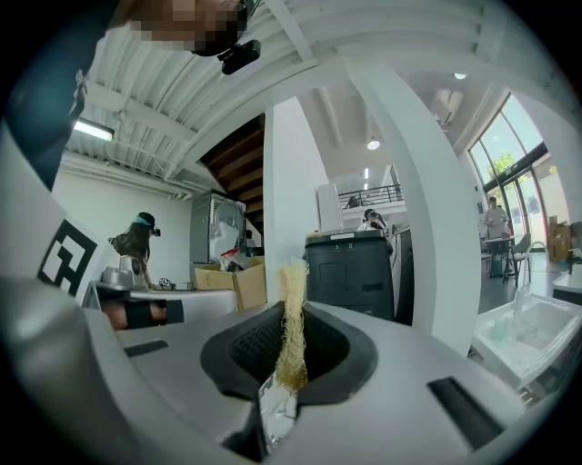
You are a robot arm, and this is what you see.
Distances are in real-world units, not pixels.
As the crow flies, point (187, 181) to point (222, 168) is 0.9 meters.
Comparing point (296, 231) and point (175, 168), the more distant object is point (175, 168).
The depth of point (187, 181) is 2.2 meters.
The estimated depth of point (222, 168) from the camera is 2.0 meters.
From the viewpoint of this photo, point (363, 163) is 4.5 meters away.
